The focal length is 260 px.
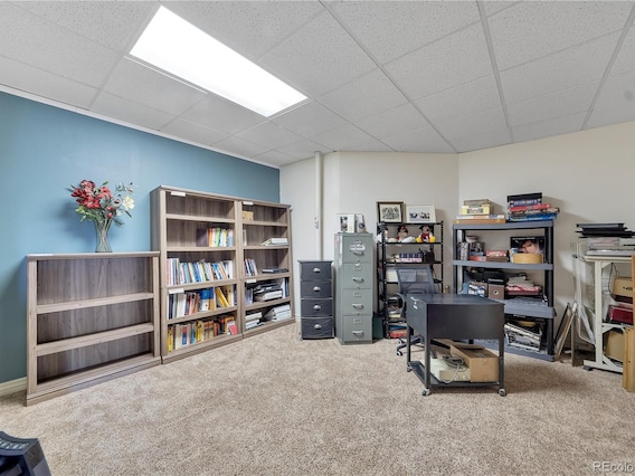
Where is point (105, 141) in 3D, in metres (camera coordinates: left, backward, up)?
(2.10, -2.52, 0.95)

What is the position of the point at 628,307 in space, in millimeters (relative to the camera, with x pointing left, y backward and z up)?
(-2670, -2384, -603)

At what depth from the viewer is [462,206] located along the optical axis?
3.53 metres

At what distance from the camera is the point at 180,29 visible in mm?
1669

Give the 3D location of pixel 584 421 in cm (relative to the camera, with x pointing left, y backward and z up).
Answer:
(-172, -179, -120)

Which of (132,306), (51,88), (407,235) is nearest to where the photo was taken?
(51,88)

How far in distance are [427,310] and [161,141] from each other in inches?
127

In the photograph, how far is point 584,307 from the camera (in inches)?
110

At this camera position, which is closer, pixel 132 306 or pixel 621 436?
pixel 621 436

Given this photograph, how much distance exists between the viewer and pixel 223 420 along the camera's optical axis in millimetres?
1735

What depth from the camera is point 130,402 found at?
192 centimetres

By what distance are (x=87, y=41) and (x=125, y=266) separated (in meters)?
1.88

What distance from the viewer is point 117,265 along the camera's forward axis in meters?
2.53

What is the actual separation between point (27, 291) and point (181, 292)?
1160 mm

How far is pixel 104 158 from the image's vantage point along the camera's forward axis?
8.24 ft

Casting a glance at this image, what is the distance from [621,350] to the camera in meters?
2.40

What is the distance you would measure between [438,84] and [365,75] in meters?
0.61

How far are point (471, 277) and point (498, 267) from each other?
383mm

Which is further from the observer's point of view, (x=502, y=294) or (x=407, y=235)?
(x=407, y=235)

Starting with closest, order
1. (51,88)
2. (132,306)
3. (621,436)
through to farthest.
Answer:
(621,436) → (51,88) → (132,306)

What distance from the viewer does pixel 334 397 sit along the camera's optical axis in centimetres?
202

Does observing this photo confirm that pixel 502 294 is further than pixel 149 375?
Yes

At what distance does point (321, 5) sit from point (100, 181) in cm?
249
